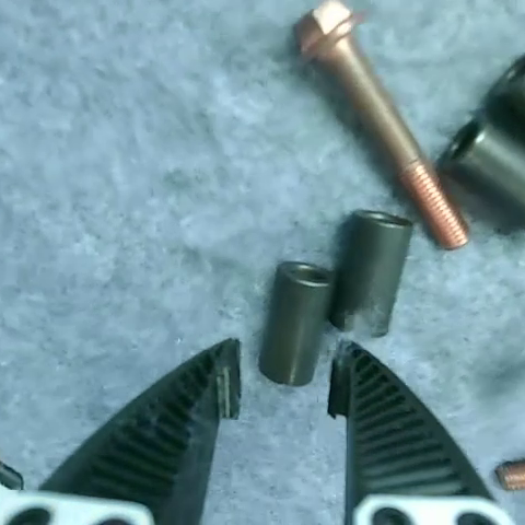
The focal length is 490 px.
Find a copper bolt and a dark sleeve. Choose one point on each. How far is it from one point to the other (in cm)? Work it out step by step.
Copper bolt: pixel (380, 136), depth ≈ 13.2 cm
Dark sleeve: pixel (294, 323), depth ≈ 14.1 cm
Gap in the image plane ≈ 5.6 cm
Depth gap = 14.1 − 13.2 = 0.9 cm
Straight-line distance = √(gap in the image plane² + depth gap²) = √(5.6² + 0.9²) = 5.7 cm
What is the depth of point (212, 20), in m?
0.131
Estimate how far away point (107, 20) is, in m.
0.133
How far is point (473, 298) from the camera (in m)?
0.151
